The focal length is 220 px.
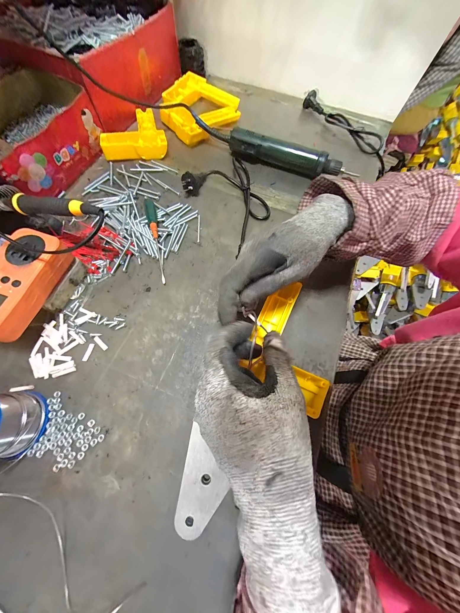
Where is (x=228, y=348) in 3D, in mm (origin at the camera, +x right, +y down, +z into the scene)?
(-1, 32, 170)

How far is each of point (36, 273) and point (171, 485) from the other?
0.272 metres

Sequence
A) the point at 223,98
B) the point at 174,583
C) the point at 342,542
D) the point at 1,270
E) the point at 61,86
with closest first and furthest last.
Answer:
the point at 174,583
the point at 1,270
the point at 342,542
the point at 61,86
the point at 223,98

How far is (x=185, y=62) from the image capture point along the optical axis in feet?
1.693

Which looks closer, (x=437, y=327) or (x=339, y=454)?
(x=437, y=327)

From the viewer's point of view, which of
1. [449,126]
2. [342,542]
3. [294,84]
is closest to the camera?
[342,542]

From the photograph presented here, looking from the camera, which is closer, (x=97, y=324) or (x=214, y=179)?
(x=97, y=324)

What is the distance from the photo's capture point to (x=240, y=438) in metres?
0.137

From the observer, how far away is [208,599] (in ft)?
0.624

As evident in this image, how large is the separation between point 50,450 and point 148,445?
3.97 inches

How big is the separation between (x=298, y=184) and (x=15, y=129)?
512mm

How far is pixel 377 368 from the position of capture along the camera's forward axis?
0.884 ft

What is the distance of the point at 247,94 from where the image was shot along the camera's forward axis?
1.737ft

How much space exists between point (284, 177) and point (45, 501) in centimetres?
57.0

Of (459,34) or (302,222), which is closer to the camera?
(302,222)

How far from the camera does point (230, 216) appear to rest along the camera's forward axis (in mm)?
374

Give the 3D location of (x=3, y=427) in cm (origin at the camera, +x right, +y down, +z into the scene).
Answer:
(-22.2, 11.8, 21.3)

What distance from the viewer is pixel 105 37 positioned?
392mm

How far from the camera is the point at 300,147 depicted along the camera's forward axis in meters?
0.388

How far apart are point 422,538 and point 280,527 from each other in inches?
5.36

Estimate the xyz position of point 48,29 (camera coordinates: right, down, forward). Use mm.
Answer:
(-311, -477, 374)

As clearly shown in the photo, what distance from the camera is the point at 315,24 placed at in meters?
0.395

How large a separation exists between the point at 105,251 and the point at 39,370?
178mm
